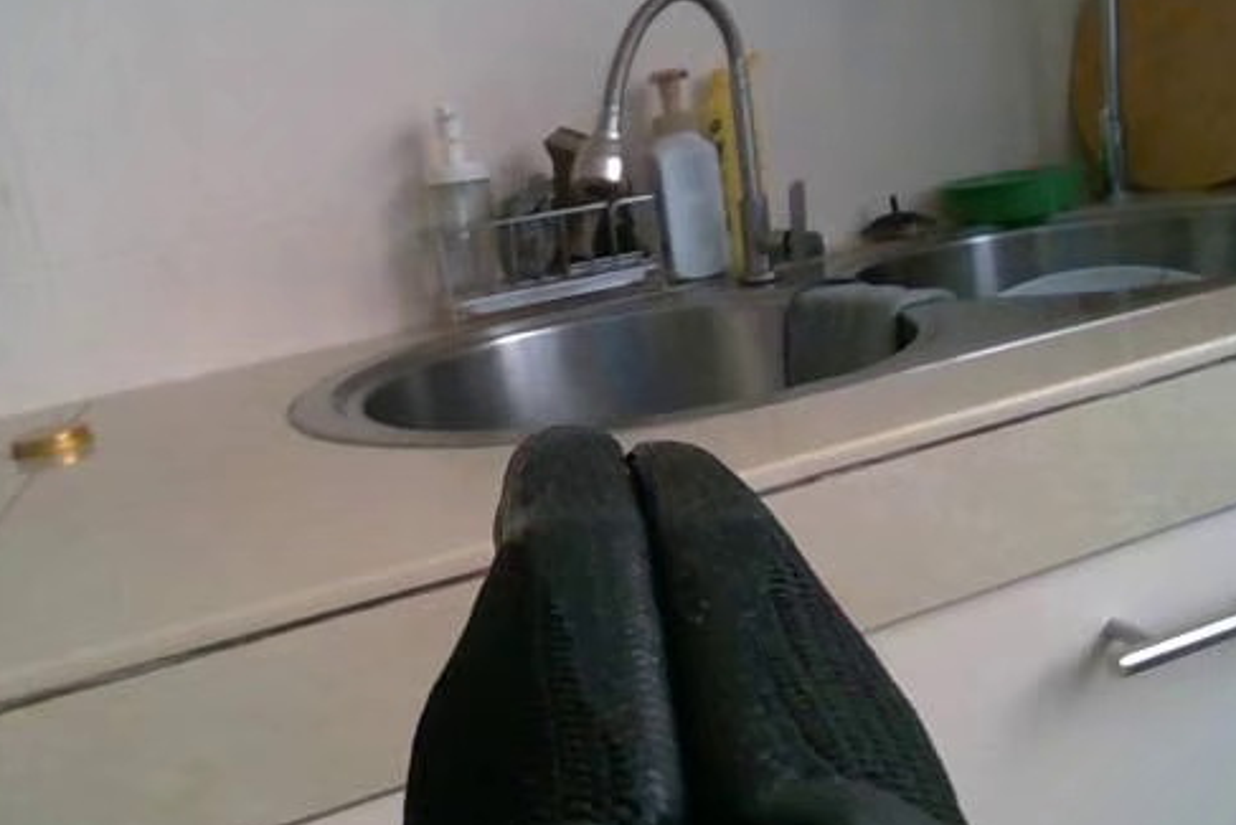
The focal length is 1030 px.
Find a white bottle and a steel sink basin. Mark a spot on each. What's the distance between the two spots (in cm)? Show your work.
White bottle: at (683, 156), depth ≈ 92.6 cm
Steel sink basin: at (1186, 239), depth ≈ 91.2 cm
Difference in the image plane ≈ 45.3 cm
Depth difference = 92.6 - 91.2 = 1.4 cm
Distance = √(difference in the image plane² + depth difference²) = √(45.3² + 1.4²) = 45.3 cm
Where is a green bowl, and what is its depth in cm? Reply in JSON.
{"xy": [1016, 196], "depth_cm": 98.6}
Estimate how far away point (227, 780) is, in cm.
34.6
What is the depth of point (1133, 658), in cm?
44.1
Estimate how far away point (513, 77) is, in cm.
93.0
